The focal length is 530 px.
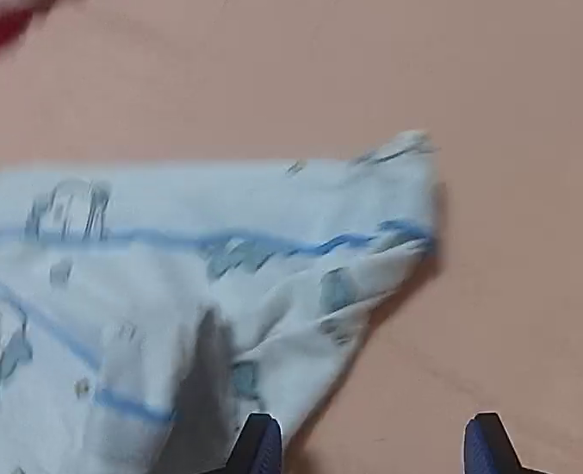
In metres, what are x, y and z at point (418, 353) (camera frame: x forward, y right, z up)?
(0.176, 0.043, -0.040)

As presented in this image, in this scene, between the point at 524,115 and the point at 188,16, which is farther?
the point at 188,16

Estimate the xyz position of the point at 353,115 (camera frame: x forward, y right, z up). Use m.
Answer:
(0.236, 0.027, 0.055)

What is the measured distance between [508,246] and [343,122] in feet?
0.30

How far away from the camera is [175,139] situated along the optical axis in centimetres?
25.0

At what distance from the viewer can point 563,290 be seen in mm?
176

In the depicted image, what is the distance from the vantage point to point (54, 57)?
12.42 inches

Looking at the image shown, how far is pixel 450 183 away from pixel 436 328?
0.207 ft

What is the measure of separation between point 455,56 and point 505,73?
2.7 cm

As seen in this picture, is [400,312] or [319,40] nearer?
[400,312]

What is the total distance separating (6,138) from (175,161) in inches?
5.07

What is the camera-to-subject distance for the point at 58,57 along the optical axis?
0.31m

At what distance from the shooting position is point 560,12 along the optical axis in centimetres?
25.6

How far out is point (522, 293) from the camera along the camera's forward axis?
0.18 metres

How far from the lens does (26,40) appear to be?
33.6cm

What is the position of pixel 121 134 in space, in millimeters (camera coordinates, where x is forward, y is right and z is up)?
(261, -88, 53)

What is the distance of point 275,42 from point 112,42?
0.366ft

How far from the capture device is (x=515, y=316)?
0.18 metres

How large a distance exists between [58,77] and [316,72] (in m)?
0.17

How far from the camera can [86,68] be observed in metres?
0.30

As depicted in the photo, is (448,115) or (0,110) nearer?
(448,115)
